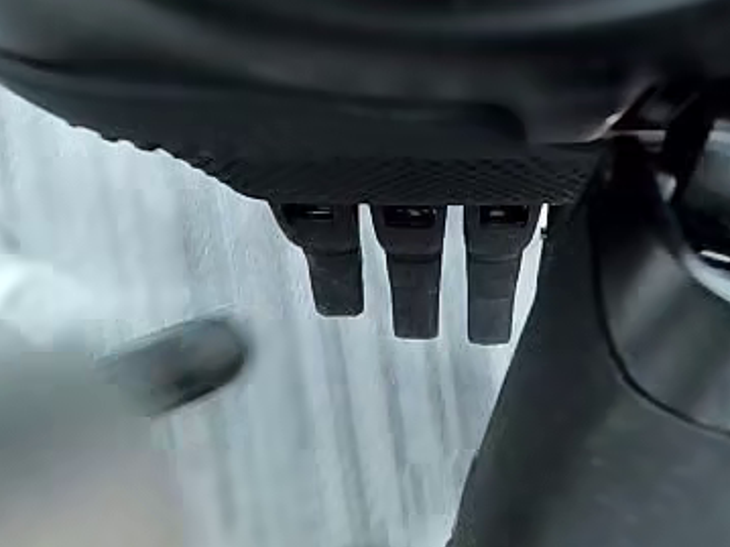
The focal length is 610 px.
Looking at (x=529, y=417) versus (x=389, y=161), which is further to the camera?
(x=389, y=161)

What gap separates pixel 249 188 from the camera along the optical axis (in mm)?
105

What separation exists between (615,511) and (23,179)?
0.605m

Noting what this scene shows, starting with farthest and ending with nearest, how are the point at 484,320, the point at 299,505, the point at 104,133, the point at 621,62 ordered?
the point at 299,505 > the point at 484,320 > the point at 104,133 > the point at 621,62

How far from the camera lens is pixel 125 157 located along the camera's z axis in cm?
58.8

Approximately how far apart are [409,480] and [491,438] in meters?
0.564

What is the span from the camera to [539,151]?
7.0 cm

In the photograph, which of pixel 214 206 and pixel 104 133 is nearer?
pixel 104 133

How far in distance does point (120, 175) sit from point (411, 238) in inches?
19.53

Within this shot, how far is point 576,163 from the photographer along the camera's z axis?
8.1cm

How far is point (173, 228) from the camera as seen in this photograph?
1.928 feet

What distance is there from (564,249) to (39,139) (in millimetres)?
601

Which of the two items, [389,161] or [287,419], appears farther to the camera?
[287,419]

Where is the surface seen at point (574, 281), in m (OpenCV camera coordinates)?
(0.019, 0.001, 0.055)

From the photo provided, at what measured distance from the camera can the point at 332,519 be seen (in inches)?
23.13

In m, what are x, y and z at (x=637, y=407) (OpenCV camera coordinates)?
(0.024, 0.012, 0.051)

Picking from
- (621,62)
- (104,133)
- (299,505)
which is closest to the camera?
(621,62)

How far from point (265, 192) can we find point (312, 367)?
501 mm

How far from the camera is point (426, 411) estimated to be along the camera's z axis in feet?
2.004

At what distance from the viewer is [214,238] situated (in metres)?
0.593

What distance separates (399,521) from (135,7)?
608 mm

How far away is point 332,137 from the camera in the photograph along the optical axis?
66mm

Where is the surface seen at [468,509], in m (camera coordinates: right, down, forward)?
(0.013, 0.030, 0.076)
